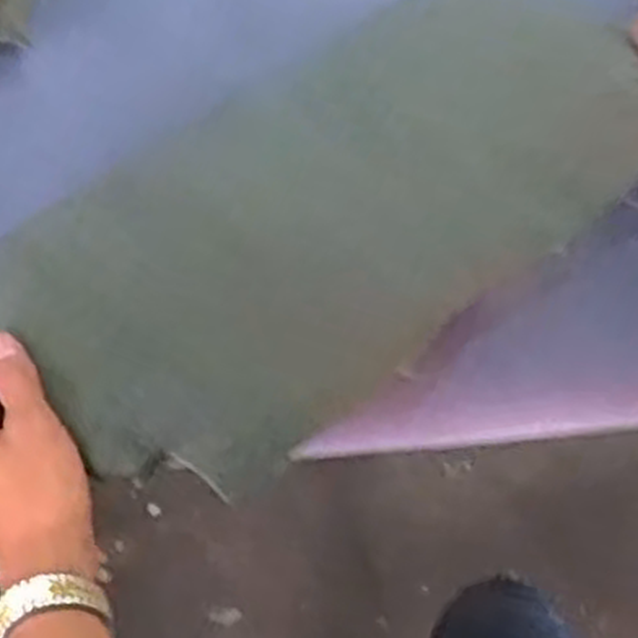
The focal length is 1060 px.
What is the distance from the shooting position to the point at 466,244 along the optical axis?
1.984ft

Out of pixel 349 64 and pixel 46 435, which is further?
pixel 349 64

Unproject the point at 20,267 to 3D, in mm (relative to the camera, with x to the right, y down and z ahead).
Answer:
(-166, -29, 575)

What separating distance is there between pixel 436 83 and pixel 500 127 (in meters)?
0.050

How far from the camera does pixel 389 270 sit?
0.596m

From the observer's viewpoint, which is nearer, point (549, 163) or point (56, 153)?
point (549, 163)

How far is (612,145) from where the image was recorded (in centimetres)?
62.5

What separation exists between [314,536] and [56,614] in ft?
3.016

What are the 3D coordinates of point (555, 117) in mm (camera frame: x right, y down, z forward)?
(133, -114, 619)

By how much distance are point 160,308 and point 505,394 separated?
199mm

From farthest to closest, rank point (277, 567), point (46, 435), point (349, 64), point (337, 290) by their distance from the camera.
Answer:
point (277, 567), point (349, 64), point (337, 290), point (46, 435)

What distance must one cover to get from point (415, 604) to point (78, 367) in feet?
2.879

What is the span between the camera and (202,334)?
542 millimetres

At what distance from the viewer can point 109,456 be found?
20.17 inches

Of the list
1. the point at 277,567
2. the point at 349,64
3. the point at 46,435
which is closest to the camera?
the point at 46,435

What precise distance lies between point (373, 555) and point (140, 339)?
866 millimetres

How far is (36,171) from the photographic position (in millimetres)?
755

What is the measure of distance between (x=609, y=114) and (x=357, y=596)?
0.833 metres

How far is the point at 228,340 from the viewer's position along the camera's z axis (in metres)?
0.546

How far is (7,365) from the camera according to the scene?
52.3 cm

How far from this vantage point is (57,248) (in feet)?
1.918

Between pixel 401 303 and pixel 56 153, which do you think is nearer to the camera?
pixel 401 303

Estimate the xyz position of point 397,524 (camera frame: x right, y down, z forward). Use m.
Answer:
(0.098, 0.260, 1.344)
